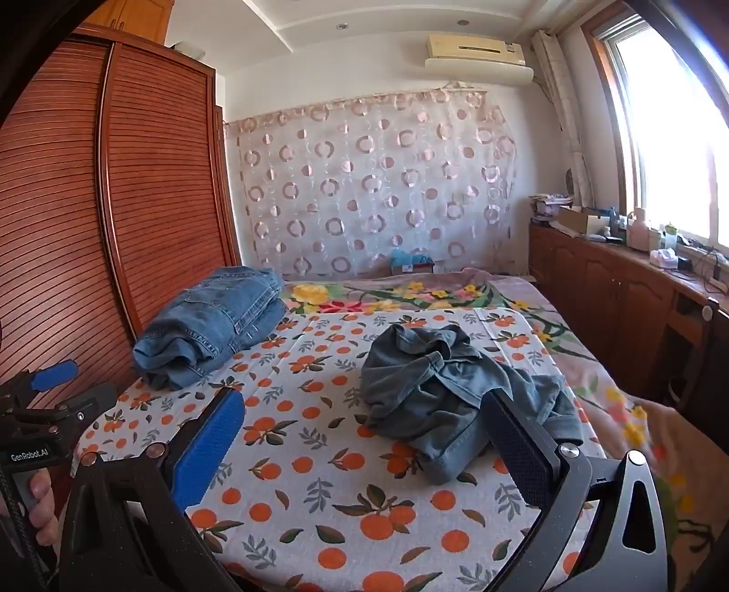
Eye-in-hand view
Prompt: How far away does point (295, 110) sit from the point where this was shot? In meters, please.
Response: Roughly 1.768 m

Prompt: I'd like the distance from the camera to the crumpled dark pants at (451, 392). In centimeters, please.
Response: Roughly 19.7 cm

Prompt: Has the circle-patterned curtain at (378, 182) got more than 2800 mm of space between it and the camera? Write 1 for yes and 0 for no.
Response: 0

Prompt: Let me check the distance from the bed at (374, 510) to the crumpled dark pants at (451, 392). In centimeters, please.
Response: Roughly 10.1 cm

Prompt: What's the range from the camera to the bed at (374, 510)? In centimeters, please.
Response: Roughly 14.7 cm

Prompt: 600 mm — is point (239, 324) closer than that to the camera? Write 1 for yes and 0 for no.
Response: 1

